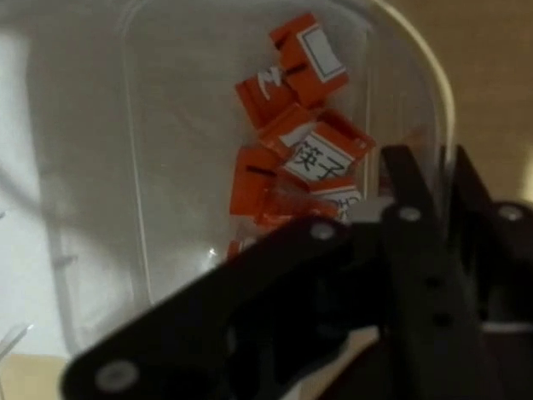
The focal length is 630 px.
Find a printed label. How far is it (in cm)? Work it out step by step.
Location: (328, 67)
Endpoints: (306, 29), (333, 77)
Apparent size = √((333 - 306)² + (77 - 29)²) = 55 px
Real size ≈ 1.9 cm
Distance from the camera = focal length × real size / apparent size = 630 × 1.9 / 55 = 21.8 cm
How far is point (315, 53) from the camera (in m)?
0.22
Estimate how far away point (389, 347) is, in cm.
9.3
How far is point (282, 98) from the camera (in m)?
0.23
